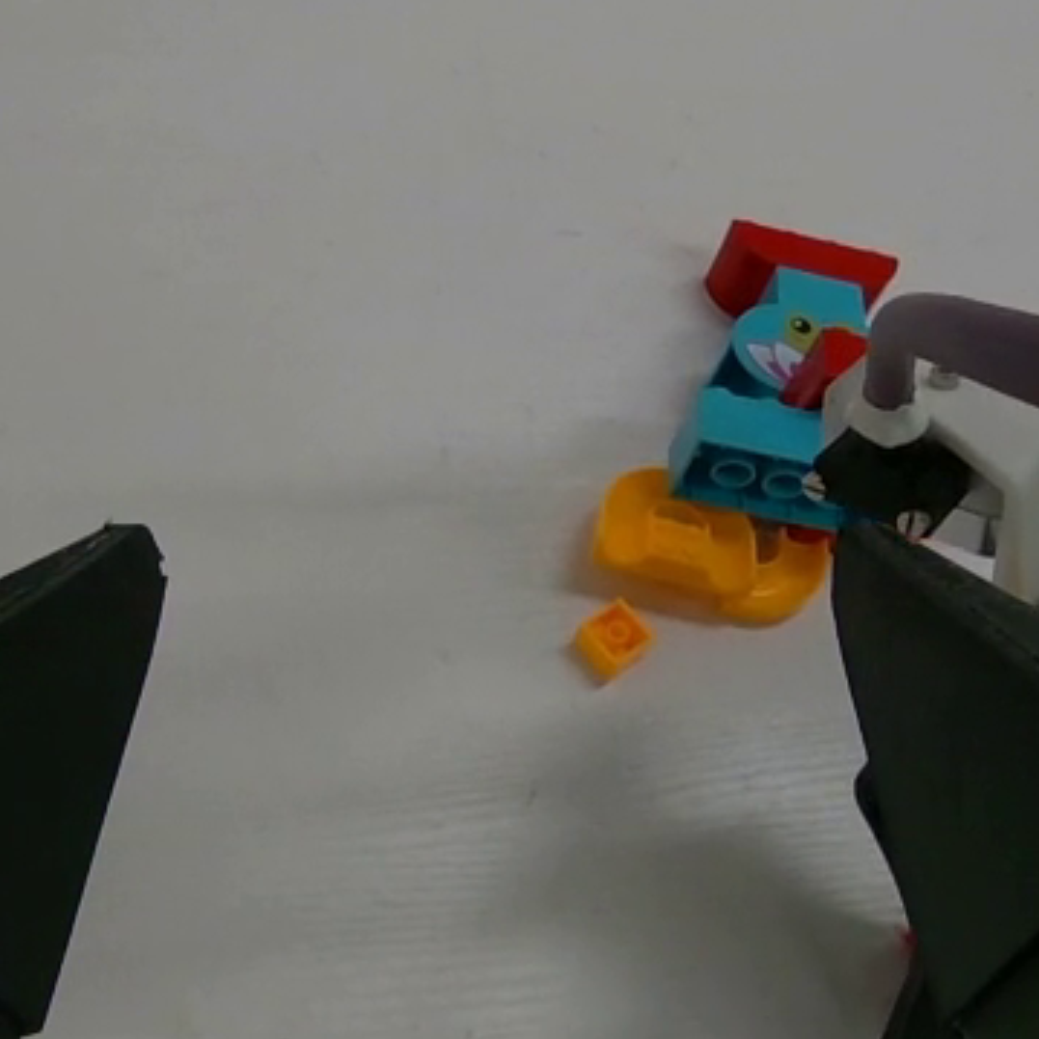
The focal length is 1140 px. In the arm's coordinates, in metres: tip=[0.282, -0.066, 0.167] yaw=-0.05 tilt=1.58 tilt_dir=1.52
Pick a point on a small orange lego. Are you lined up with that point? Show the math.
Small orange lego: pixel (612, 641)
Spot straight below the gripper: (376, 908)
Gap right in the image ~ 0.058 m
Gap up in the image ~ 0.072 m
Image right, in the arm's axes = (cos(yaw), sin(yaw)) = (cos(-0.05), sin(-0.05)) = (0.999, -0.050)
Image up, in the arm's axes = (-sin(yaw), cos(yaw)) = (0.050, 0.999)
Move = gap right * image right + gap up * image up = 0.058 * (0.999, -0.050) + 0.072 * (0.050, 0.999) = (0.062, 0.069) m
New position = tip + move = (0.282, -0.066) + (0.062, 0.069) = (0.344, 0.003) m
Distance to move = sqrt(0.062**2 + 0.069**2) = 0.093 m
Lined up (within 0.02 m)? 0.093 >= 0.02, so no
